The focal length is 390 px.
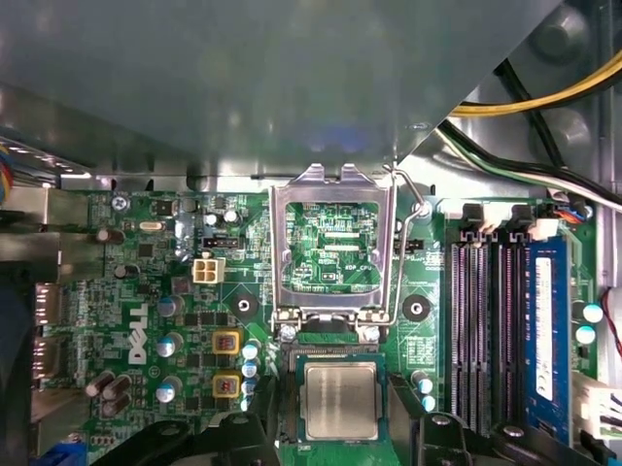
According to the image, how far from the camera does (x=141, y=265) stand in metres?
0.168

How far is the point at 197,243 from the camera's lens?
0.549 feet

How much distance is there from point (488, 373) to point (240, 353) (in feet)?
0.348

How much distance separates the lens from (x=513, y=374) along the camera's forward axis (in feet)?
0.522

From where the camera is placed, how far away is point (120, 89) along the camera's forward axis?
8.4 centimetres

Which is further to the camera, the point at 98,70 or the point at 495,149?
the point at 495,149

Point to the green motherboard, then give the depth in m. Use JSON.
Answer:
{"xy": [147, 292], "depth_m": 0.167}

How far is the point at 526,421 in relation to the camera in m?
0.156

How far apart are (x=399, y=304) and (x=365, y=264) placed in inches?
0.90

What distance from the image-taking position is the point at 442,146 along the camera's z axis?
17.7 centimetres

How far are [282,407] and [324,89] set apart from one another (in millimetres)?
131

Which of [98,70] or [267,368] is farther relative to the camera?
[267,368]

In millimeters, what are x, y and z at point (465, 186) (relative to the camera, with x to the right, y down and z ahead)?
(71, -23, 177)

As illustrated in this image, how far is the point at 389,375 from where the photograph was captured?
15.5 cm

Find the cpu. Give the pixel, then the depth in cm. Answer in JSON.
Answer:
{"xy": [339, 400], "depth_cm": 15.7}

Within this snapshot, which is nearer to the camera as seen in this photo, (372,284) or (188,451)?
(188,451)

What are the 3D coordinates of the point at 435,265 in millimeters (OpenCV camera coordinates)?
(54, 12, 168)

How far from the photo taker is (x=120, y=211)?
16.9cm

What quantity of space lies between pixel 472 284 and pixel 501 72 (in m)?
0.103
